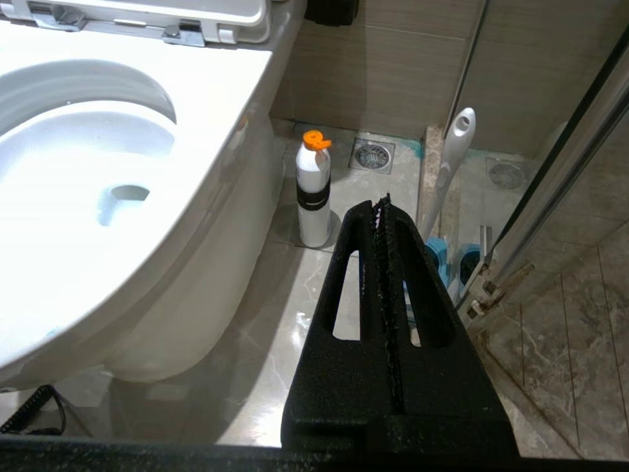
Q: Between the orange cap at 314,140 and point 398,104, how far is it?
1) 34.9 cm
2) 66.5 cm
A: 1
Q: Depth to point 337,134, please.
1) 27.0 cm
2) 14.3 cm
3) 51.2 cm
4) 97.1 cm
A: 4
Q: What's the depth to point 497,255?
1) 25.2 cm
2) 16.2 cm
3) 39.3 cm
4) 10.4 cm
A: 3
